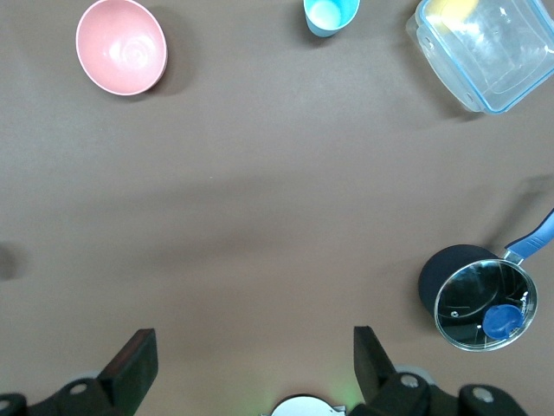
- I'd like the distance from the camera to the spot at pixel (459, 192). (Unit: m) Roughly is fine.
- It's roughly 0.59 m from the lens.
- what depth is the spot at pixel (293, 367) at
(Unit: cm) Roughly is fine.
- Somewhere near 68 cm.
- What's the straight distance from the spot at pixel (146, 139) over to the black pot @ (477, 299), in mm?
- ~659 mm
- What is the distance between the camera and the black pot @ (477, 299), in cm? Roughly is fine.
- Estimated at 61 cm.
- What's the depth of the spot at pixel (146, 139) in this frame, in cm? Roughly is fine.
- Looks like 58 cm.
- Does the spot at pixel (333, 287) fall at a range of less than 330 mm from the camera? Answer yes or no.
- no
